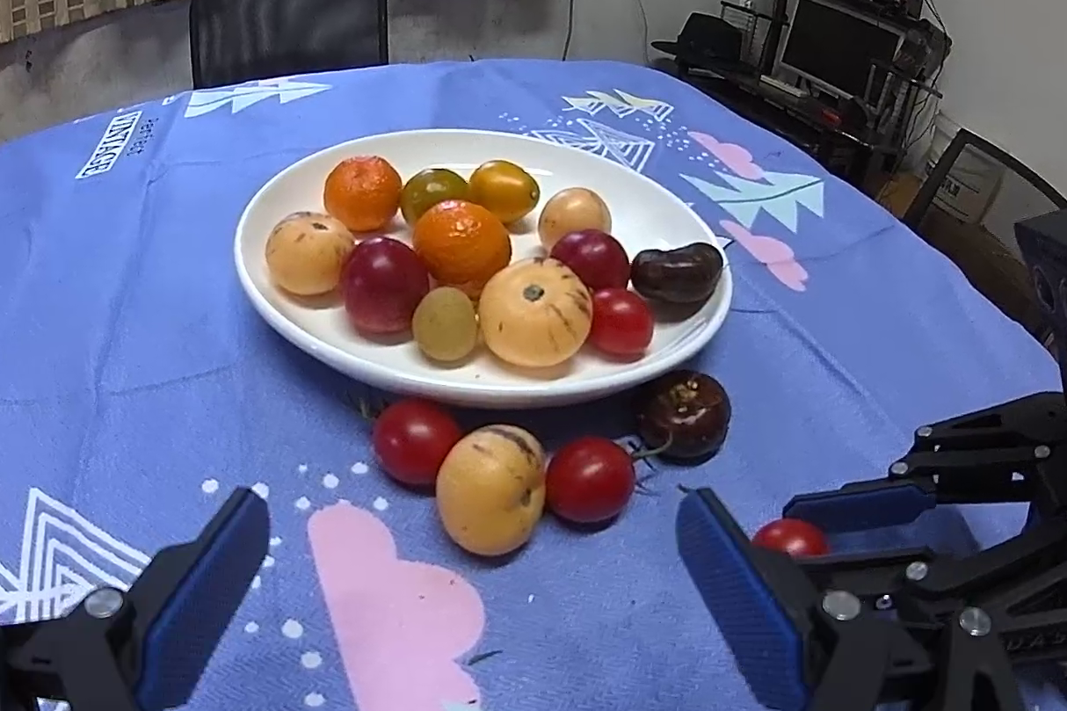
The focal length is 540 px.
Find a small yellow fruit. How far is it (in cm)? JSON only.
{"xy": [493, 471], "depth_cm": 15.6}
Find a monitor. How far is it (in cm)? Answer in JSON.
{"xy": [830, 47], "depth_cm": 124.8}
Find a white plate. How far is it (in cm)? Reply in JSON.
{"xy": [649, 217], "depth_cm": 31.9}
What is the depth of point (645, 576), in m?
0.165
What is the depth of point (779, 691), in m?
0.062
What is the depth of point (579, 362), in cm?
22.9
